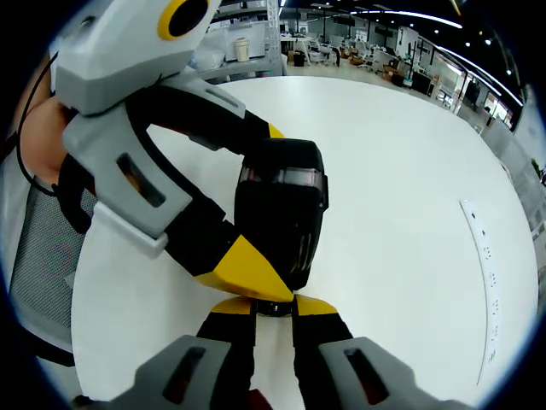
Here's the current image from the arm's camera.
- Quick one: pixel (x=297, y=122) or pixel (x=263, y=274), which is farther out from the camera?
A: pixel (x=297, y=122)
B: pixel (x=263, y=274)
- A: pixel (x=297, y=122)
- Can you tell how far pixel (x=200, y=324) is from the camera?
A: 6.1 centimetres
B: 11.5 centimetres
C: 21.8 centimetres
D: 3.2 centimetres
- B: 11.5 centimetres
- Taking depth into account, what's the distance between pixel (x=420, y=295) and pixel (x=354, y=330)?
A: 7.4 centimetres
B: 13.3 centimetres
- A: 7.4 centimetres
- pixel (x=368, y=147) or pixel (x=420, y=295) nearer to camera
A: pixel (x=368, y=147)
B: pixel (x=420, y=295)
- B: pixel (x=420, y=295)
- Tell me the distance from the viewpoint to pixel (x=354, y=330).
A: 5.3 centimetres
B: 15.4 centimetres
C: 7.6 centimetres
D: 10.8 centimetres
- D: 10.8 centimetres
- Does the gap between the lens and pixel (x=388, y=228) exceed 22 centimetres?
A: No
B: Yes
- A: No
- Between pixel (x=263, y=274) and pixel (x=200, y=324), how far is it?
A: 2.9 centimetres
B: 9.6 centimetres
C: 17.3 centimetres
D: 5.3 centimetres
- B: 9.6 centimetres
- Estimate how far pixel (x=388, y=228) lies from pixel (x=368, y=147) in the physical scene.
A: 22.5 centimetres
B: 7.2 centimetres
C: 12.7 centimetres
- C: 12.7 centimetres
